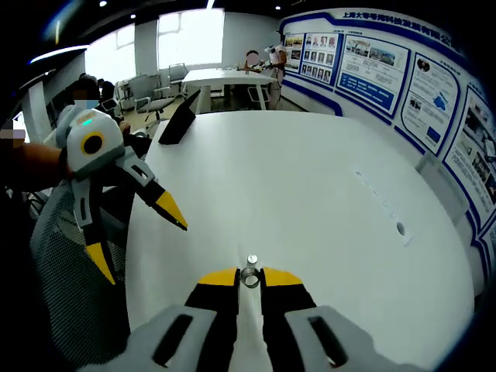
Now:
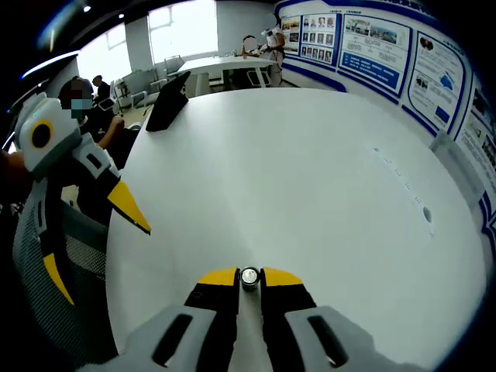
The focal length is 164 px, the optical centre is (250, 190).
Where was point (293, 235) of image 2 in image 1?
[281, 238]
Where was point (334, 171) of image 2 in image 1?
[317, 191]
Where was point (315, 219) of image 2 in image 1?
[299, 227]
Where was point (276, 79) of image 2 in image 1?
[275, 96]
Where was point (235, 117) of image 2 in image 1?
[237, 139]
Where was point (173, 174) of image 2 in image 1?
[186, 186]
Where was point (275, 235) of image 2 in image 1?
[268, 237]
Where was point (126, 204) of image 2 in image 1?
[167, 207]
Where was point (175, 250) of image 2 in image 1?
[190, 246]
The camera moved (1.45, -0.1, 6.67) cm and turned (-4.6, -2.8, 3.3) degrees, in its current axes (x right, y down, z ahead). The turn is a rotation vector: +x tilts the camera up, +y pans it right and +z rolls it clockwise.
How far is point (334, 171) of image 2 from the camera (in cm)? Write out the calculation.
In image 1: (317, 191)
Lens distortion: too large to triangulate
Estimated depth ≈ 26.0 cm
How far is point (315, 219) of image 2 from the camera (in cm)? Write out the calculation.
In image 1: (299, 227)
Lens distortion: small
With the camera's turn undone = (299, 227) rotated by (4.6, 2.8, -3.3) degrees = (309, 211)
Shift in y = 211 - 219 = -8 px, too small to triangulate
Estimated depth ≈ 20.2 cm
